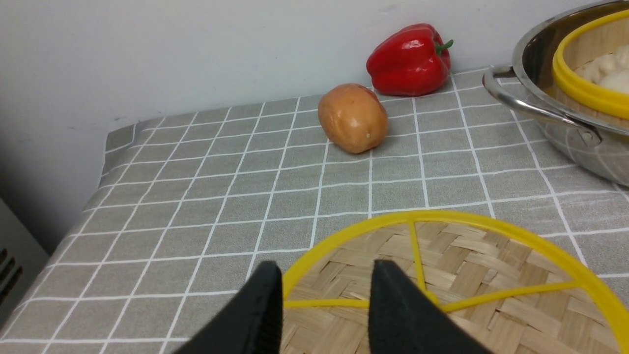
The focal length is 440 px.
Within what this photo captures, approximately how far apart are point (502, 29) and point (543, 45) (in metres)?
0.113

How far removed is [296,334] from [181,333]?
0.096 meters

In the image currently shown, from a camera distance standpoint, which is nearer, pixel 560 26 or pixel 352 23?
pixel 560 26

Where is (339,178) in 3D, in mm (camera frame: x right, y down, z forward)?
(22, -4, 421)

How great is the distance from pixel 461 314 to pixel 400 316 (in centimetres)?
16.9

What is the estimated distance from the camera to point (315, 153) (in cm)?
46.8

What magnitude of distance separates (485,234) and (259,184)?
22.7 cm

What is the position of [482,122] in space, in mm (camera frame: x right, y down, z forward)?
(167, -61, 446)

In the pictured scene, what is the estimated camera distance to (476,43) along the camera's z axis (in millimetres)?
531

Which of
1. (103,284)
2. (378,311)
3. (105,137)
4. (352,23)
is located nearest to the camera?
(378,311)

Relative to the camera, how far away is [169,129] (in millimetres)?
594

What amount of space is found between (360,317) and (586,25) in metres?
0.333

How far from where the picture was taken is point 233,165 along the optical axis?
1.589ft

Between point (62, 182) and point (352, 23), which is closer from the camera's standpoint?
point (352, 23)

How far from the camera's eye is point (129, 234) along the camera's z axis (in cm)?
42.0

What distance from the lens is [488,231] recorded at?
0.971 ft

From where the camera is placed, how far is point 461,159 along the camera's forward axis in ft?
1.328

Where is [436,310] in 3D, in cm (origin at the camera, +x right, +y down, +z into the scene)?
(2.4, 2.6, 8.9)

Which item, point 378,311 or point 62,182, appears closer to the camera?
point 378,311

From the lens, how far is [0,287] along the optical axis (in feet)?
2.045

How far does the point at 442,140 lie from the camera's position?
436 millimetres

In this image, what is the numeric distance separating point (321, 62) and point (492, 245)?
0.356 m

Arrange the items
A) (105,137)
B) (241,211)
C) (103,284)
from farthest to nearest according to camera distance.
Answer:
(105,137), (241,211), (103,284)
